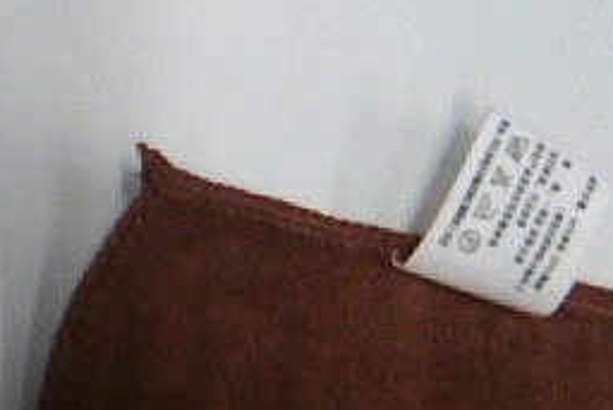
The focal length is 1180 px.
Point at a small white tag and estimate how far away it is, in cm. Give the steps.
Location: (506, 240)
Edge pixels: (475, 294), (559, 152)
Span in pixels = √((559 − 475)² + (294 − 152)²) = 165 px
Real span ≈ 2.8 cm
Distance = focal length × real span / span in pixels = 1180 × 2.8 / 165 = 20.0 cm
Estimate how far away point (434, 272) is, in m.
0.194
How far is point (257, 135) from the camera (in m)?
0.191
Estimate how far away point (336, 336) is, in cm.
19.0
